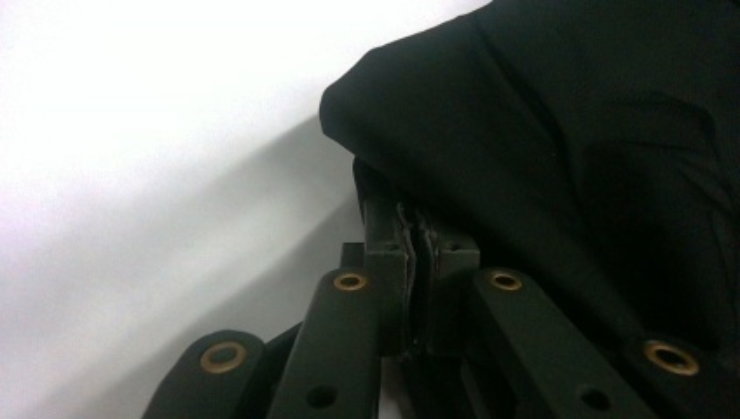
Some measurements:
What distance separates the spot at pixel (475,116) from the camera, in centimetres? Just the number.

11.8

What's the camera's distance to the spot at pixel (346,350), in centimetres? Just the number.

5.9

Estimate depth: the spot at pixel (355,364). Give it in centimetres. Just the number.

5.7

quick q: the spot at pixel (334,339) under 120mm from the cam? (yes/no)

Yes

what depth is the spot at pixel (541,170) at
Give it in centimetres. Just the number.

11.8

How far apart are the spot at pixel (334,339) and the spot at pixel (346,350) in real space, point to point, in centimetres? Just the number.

0.3

